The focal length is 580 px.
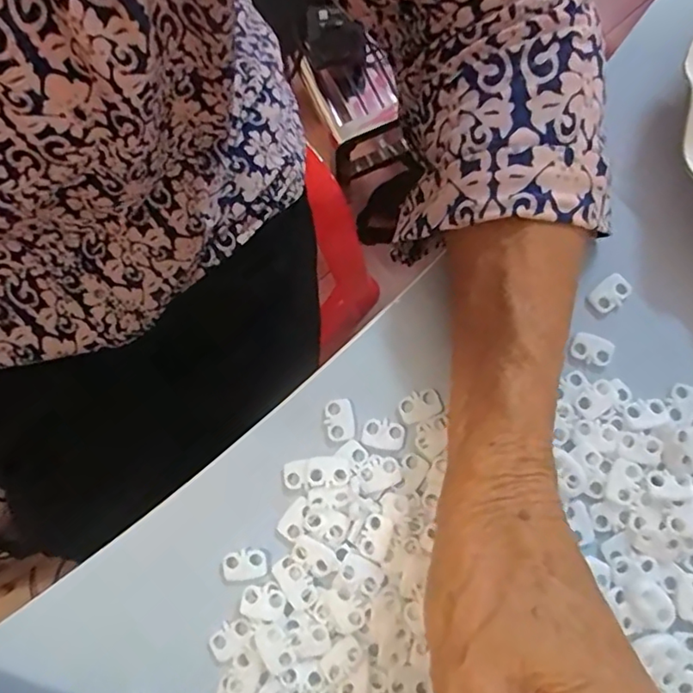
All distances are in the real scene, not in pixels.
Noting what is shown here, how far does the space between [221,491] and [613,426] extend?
17.2 cm

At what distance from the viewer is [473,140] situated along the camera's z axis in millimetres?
224

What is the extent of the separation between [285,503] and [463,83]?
0.620 ft

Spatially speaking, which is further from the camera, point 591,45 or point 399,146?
point 399,146

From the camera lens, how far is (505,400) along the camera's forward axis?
195mm

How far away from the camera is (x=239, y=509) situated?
250mm

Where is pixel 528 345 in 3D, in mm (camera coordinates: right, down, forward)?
(63, 0, 201)

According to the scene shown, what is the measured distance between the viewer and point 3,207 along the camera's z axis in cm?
26.9

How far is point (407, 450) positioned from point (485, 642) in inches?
3.75

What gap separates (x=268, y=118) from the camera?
1.259 ft

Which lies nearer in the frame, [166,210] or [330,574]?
[330,574]

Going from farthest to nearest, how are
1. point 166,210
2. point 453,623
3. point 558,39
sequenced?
1. point 166,210
2. point 558,39
3. point 453,623

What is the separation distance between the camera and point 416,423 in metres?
0.251

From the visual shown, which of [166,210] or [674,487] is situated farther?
[166,210]

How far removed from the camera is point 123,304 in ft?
1.176

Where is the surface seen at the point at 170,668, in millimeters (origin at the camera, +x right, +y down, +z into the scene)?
(-72, 132, 236)

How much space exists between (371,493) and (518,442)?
3.04 inches

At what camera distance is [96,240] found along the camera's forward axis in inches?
13.49

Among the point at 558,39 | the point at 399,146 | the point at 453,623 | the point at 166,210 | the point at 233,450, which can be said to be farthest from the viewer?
the point at 399,146

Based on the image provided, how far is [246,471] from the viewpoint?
9.99 inches

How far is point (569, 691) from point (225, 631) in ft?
0.459

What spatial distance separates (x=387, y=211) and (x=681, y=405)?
84.8cm

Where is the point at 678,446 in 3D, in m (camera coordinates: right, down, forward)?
(0.140, 0.042, 0.243)
